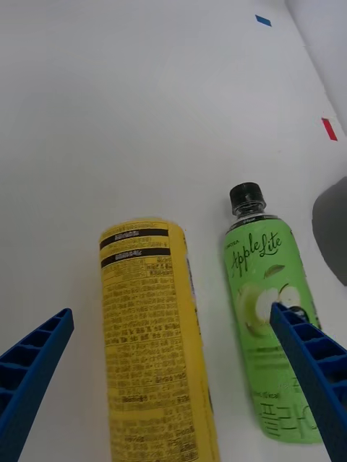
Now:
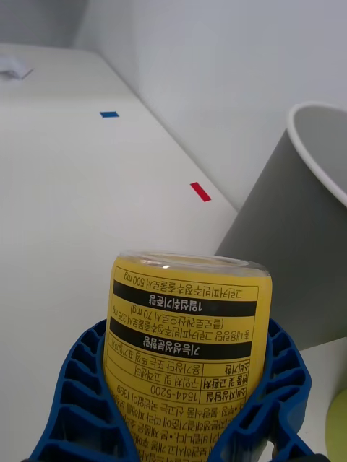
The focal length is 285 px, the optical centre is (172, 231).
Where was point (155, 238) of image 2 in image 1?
[281, 147]
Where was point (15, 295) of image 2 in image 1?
[158, 132]
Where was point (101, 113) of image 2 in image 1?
[256, 16]
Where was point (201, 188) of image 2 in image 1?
[330, 126]
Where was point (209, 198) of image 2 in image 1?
[335, 139]
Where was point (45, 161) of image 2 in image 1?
[200, 35]
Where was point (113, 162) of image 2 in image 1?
[258, 64]
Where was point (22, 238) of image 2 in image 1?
[170, 89]
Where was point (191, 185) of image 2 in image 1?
[322, 120]
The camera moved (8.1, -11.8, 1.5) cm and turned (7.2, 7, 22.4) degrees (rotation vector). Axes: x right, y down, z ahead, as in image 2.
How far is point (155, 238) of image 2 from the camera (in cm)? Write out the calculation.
In image 1: (281, 147)
Lens distortion: small
With the camera's turn undone = (281, 147) rotated by (-7.2, -7, -22.4) degrees = (210, 160)
Parallax in y = 160 - 238 = -78 px
Pixels from centre = 160 - 231 = -71 px
Depth = (focal length · move down - pixels from centre · move ahead) / parallax = (285 · (-11.8) - (-71) · 1.5) / (-78) = (-3363 - (-106.5)) / (-78) = -3256.5 / (-78) = 41.8 cm
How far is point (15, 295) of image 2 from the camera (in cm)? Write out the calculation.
In image 1: (158, 132)
Lens distortion: small
With the camera's turn undone = (158, 132) rotated by (-7.2, -7, -22.4) degrees = (95, 187)
Parallax in y = 187 - 295 = -108 px
Pixels from centre = 187 - 231 = -44 px
Depth = (focal length · move down - pixels from centre · move ahead) / parallax = (285 · (-11.8) - (-44) · 1.5) / (-108) = (-3363 - (-66)) / (-108) = -3297 / (-108) = 30.5 cm
